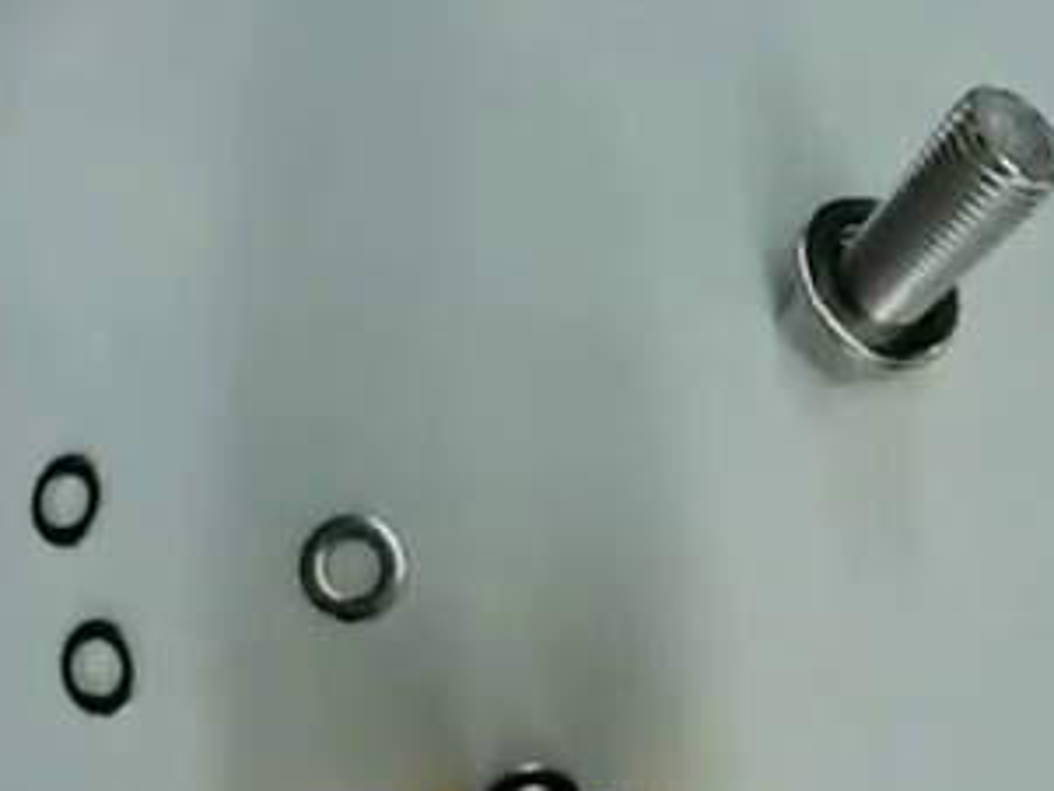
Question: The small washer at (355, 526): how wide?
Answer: 19 millimetres

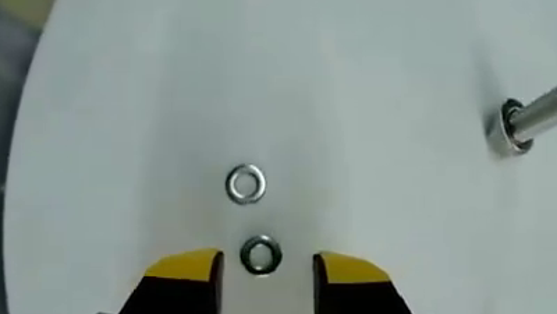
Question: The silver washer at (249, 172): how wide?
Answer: 19 millimetres

